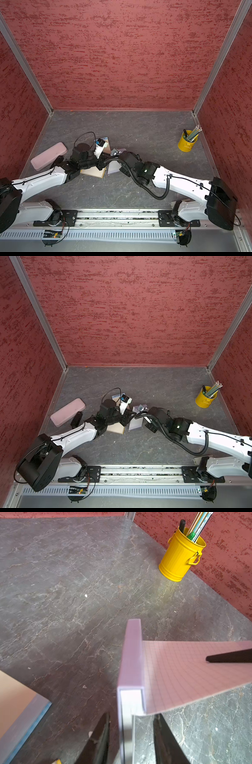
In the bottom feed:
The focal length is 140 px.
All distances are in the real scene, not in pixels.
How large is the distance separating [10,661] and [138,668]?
210mm

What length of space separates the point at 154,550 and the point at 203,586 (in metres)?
0.228

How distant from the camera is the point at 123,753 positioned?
85 millimetres

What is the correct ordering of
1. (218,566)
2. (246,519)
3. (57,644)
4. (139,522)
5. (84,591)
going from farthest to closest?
1. (139,522)
2. (218,566)
3. (246,519)
4. (84,591)
5. (57,644)

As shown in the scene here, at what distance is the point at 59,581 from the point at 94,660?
0.601 feet

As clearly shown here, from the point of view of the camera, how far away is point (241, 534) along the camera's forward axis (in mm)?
470

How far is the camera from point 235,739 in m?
0.251

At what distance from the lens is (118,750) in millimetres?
191

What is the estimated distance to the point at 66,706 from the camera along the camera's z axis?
200mm

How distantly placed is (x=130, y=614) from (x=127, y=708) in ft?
0.878

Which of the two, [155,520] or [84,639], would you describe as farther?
[155,520]

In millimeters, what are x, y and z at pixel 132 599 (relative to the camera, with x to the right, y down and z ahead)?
(18, -90, 357)

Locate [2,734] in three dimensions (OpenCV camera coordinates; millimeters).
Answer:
(-135, 98, 163)

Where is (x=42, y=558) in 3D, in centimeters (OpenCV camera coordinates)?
(-18.6, -16.6, 32.9)

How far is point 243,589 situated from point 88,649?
2.026ft

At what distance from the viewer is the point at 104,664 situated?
9.69 inches

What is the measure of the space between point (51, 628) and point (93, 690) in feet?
0.402

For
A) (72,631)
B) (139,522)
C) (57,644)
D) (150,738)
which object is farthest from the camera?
(139,522)

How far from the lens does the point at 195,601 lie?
0.452 metres

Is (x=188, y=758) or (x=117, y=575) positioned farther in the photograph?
(x=117, y=575)

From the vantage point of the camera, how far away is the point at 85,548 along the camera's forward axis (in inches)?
15.86

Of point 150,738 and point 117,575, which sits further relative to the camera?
point 117,575

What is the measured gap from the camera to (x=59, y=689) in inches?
8.14
